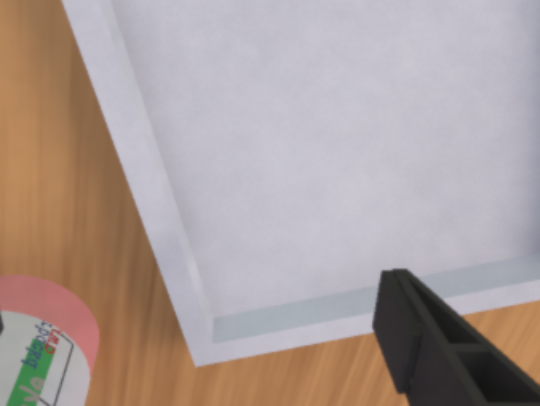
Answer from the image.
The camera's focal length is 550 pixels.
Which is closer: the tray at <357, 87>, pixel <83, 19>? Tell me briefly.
Pixel <83, 19> is closer to the camera.
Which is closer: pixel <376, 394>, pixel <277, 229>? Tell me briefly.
Pixel <277, 229> is closer to the camera.
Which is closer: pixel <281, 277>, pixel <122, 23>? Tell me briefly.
Pixel <122, 23> is closer to the camera.
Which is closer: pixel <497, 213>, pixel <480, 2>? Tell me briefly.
Pixel <480, 2> is closer to the camera.
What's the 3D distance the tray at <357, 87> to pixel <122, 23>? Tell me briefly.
The distance is about 2.1 inches.
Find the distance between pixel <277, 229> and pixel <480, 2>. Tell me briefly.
2.8 inches or so.
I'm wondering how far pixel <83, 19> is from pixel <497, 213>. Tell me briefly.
Roughly 4.4 inches in a straight line.
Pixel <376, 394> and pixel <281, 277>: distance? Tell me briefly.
Approximately 2.4 inches.
